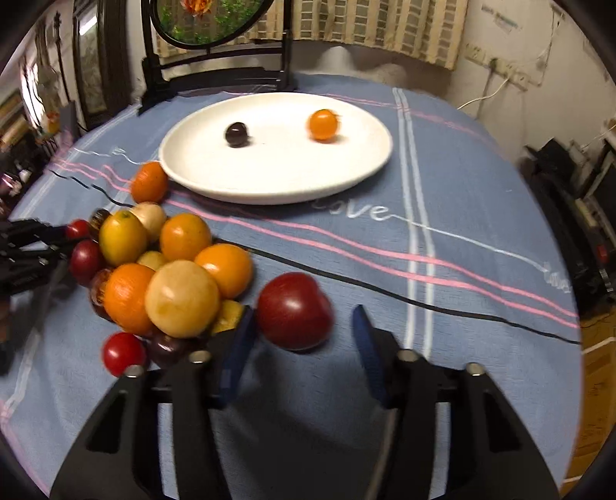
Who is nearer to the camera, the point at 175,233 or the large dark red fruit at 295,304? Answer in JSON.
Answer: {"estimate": "large dark red fruit at 295,304"}
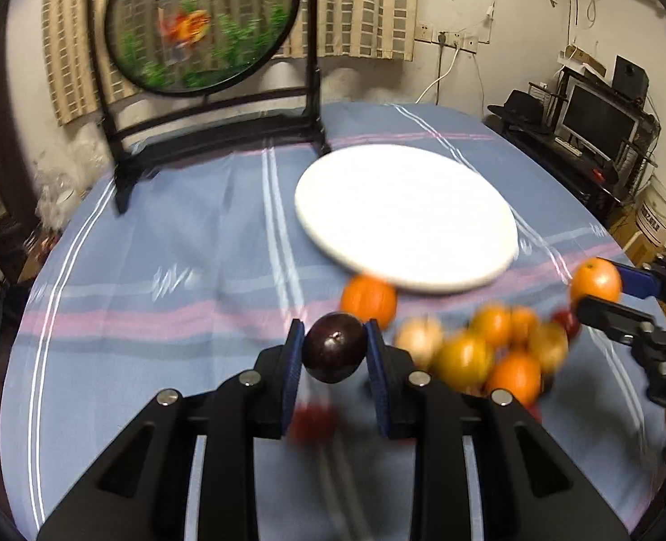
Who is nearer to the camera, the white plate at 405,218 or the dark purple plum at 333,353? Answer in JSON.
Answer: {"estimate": "dark purple plum"}
